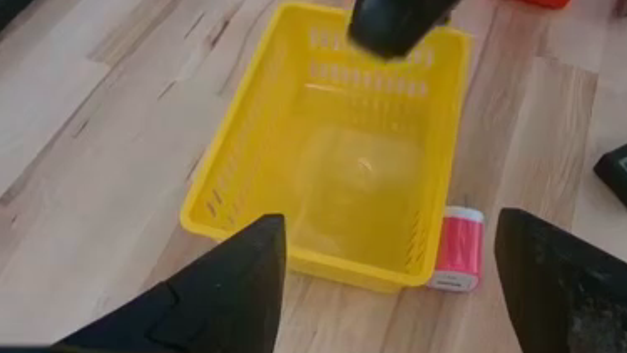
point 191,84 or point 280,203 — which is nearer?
point 280,203

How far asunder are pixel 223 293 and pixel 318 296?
215 mm

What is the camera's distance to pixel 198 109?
348mm

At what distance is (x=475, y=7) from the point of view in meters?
0.387

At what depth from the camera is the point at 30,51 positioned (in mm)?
380

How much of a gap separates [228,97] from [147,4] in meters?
0.113

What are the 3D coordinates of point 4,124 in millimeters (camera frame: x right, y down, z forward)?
(-192, -33, 347)

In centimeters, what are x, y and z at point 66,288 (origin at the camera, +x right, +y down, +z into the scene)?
(-12.6, 5.7, 29.0)

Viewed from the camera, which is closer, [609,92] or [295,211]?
[295,211]

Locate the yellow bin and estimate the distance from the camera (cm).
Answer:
(228,198), 27.9 cm

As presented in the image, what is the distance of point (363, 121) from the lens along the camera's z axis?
1.104ft

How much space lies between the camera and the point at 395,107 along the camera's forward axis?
33.8 centimetres

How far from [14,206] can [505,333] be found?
10.83 inches

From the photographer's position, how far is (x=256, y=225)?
99 mm

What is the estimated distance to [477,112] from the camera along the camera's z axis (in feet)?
1.108

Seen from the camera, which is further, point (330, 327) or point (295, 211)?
point (295, 211)

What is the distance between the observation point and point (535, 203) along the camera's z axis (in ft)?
0.993

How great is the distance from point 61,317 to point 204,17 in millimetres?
220
